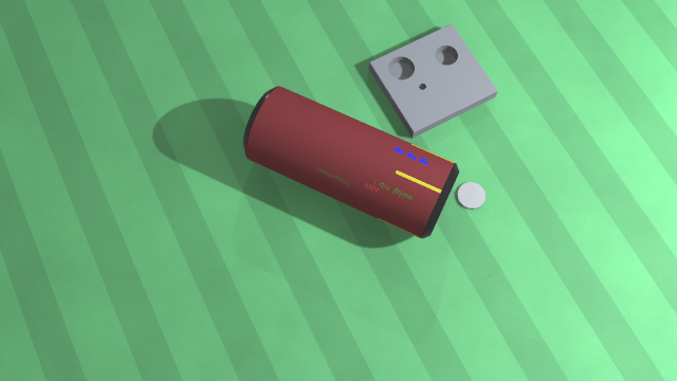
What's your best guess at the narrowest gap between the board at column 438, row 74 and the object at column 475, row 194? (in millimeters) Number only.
46
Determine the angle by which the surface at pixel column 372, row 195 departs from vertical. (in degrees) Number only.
38
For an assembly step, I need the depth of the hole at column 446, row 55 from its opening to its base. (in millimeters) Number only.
9
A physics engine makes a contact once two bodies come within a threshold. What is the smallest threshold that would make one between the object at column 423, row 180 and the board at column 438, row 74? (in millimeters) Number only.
22
